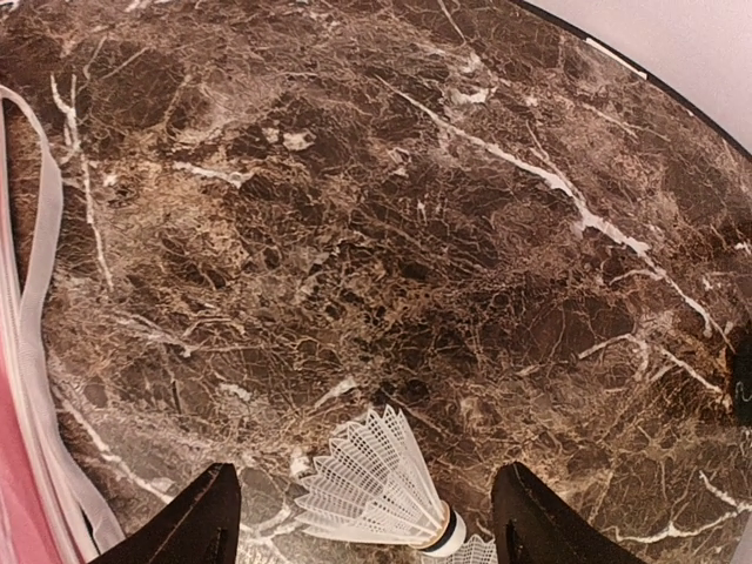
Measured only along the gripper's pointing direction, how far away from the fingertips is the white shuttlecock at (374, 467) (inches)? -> Around 2.6 inches to go.
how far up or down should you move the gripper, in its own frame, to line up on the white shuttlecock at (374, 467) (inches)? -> The gripper should go 2.9 inches down.
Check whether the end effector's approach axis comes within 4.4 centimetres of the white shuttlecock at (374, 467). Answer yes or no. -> no
